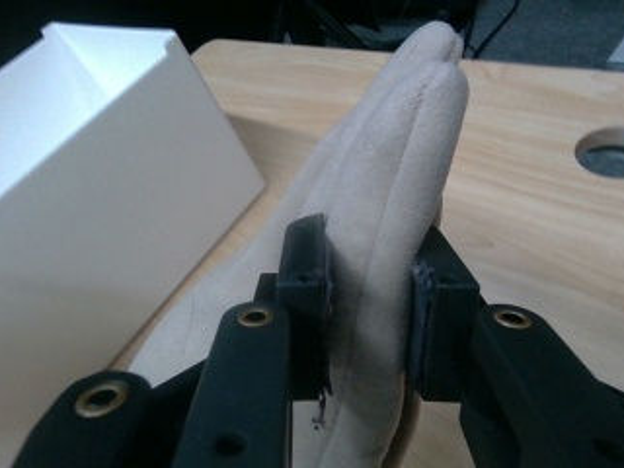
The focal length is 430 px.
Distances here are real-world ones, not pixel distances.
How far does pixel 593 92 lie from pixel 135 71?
0.368 meters

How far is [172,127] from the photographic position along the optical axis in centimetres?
29.2

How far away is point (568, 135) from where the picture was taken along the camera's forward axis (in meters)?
0.306

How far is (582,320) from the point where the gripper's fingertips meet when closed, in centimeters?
18.4

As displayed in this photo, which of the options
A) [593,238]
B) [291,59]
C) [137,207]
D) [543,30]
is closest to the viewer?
[593,238]

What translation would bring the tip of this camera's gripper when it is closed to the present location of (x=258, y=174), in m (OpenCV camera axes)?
(-0.056, -0.058, 0.255)

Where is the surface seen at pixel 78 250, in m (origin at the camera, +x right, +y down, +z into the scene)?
(-0.148, 0.011, 0.271)

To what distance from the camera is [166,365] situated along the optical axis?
0.562 feet

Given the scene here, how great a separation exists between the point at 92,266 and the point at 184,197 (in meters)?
0.078

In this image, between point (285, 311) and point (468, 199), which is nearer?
point (285, 311)

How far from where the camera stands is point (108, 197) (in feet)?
0.898

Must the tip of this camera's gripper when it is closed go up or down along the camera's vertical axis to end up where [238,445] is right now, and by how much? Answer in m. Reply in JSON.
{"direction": "down", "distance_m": 0.018}

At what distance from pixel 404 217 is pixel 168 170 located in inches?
9.85

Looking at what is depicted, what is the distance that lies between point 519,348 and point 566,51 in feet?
5.002

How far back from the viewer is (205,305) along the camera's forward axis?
0.597 feet

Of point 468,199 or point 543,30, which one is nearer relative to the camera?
point 468,199

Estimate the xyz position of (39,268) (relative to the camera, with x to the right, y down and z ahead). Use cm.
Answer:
(-16.4, 2.1, 25.6)

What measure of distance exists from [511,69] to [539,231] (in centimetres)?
17.8

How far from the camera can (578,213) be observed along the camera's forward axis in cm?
26.6

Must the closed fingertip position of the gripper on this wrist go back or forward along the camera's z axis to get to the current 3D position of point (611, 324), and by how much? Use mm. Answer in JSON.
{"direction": "forward", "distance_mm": 110}

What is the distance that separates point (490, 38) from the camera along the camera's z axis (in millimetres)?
1374

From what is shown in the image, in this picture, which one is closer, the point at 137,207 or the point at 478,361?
the point at 478,361

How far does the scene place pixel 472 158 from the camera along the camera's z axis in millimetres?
323

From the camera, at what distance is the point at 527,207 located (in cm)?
28.1

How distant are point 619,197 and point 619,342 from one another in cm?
9.9

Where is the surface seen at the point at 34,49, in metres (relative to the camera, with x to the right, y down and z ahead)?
(-0.258, -0.171, 0.393)

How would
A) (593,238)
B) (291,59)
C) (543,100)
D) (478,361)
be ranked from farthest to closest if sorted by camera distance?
(291,59), (543,100), (593,238), (478,361)
